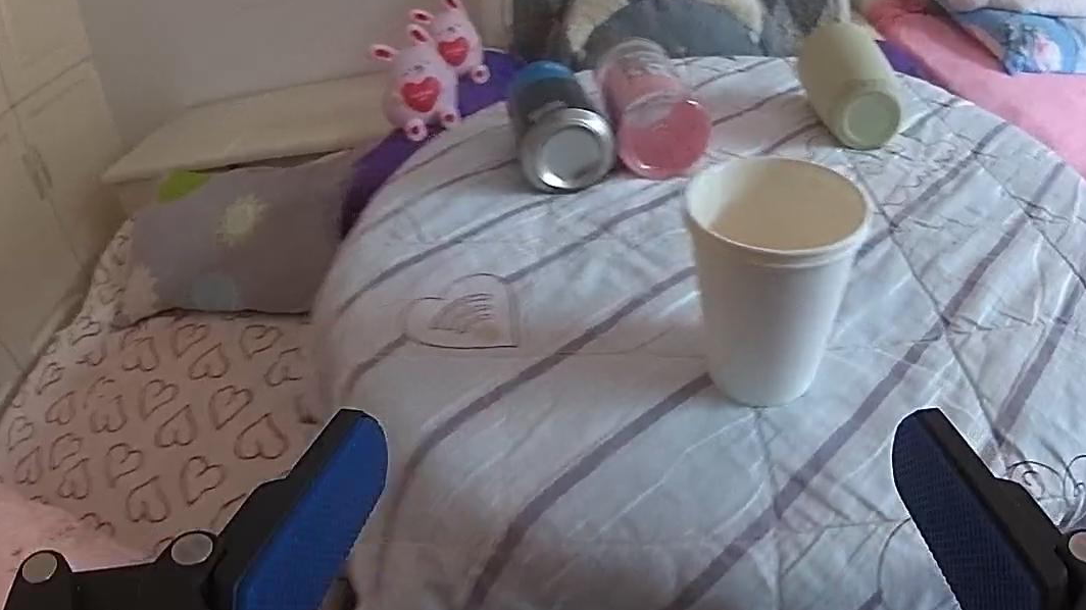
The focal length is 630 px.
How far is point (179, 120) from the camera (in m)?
1.459
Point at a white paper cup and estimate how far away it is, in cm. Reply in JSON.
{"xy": [778, 274], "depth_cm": 22.0}
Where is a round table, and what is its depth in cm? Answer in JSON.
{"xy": [548, 484], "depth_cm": 24.5}
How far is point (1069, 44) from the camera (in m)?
1.026
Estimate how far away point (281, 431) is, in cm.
78.9
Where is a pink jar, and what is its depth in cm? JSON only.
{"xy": [655, 126], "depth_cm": 43.3}
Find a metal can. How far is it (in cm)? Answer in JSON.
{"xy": [560, 142], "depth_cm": 41.8}
